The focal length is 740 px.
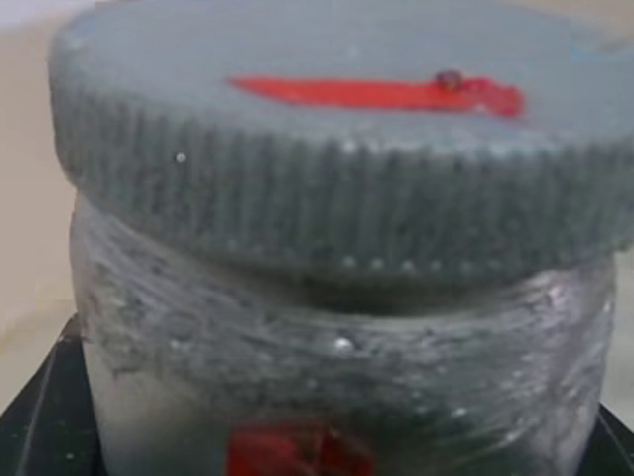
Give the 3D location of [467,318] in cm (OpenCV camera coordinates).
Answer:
(1.1, 0.6, 5.4)

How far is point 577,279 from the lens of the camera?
0.189 ft

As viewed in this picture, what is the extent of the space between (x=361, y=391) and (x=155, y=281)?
0.056ft

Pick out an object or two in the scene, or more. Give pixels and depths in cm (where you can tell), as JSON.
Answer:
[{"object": "jar", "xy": [346, 430], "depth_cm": 5.4}, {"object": "lid", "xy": [367, 121]}]

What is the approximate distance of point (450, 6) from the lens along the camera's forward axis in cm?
8.2

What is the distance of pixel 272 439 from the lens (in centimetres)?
5.4

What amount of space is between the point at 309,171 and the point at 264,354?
1.4cm

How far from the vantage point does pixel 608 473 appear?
68 mm

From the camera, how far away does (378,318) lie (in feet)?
0.174

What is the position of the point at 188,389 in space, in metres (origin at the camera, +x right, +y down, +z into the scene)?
(-0.010, 0.011, 0.054)

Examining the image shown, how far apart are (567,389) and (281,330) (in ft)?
0.077

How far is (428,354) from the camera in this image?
0.177 feet

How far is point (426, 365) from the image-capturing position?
0.054m

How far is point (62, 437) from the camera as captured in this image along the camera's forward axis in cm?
6.3
